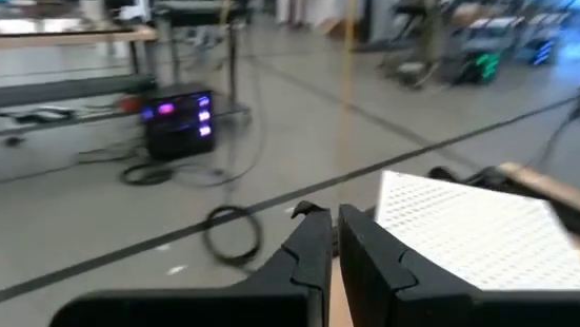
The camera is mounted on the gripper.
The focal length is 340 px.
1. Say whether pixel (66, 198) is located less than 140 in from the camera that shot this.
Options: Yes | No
Yes
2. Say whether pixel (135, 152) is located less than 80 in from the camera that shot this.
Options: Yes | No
No
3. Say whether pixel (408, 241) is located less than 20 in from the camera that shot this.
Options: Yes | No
Yes
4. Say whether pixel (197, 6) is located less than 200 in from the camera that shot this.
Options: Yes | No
Yes
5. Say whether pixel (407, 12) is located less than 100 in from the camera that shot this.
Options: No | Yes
No
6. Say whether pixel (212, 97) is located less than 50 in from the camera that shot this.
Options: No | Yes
No
